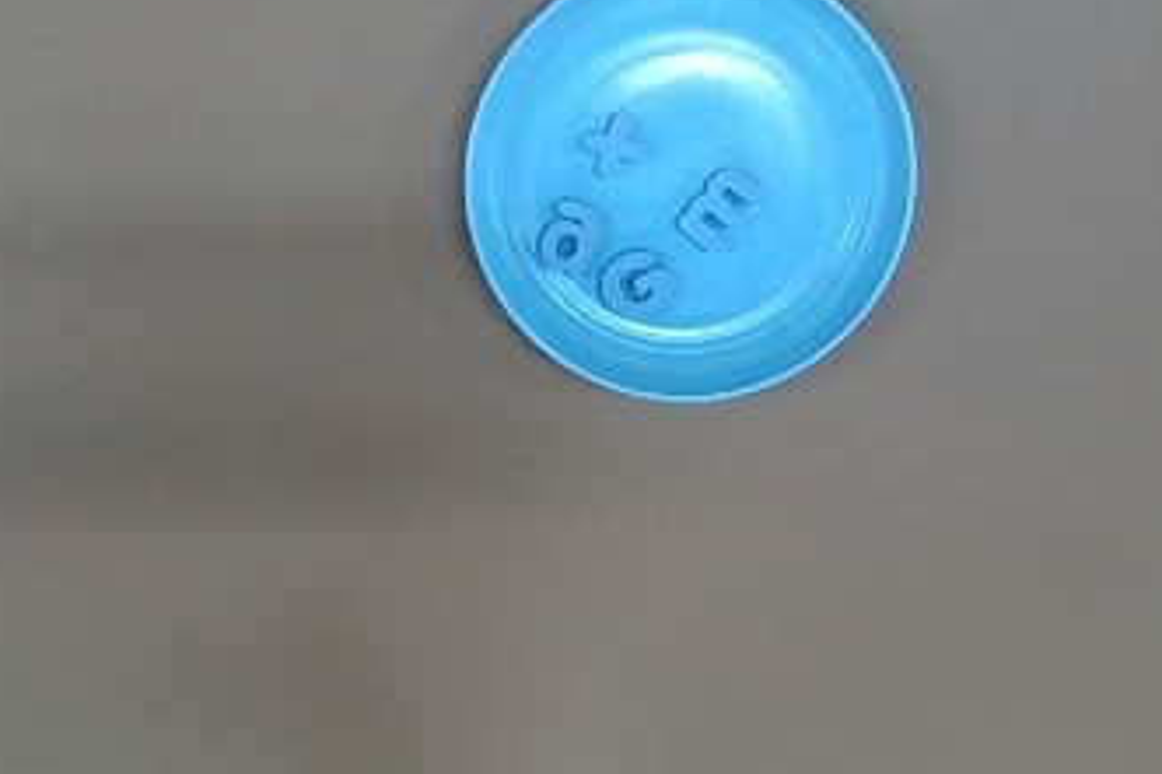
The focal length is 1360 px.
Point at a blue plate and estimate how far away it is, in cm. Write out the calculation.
Pixel: (694, 141)
Edge pixels: (467, 178), (915, 178)
Apparent size = 915 - 467 = 448 px
True size ≈ 19.6 cm
Depth = focal length · true size / apparent size = 1360 · 19.6 / 448 = 59.5 cm
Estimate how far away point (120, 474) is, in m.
0.659
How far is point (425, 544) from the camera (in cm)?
66.4
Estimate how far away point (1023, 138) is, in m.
0.606
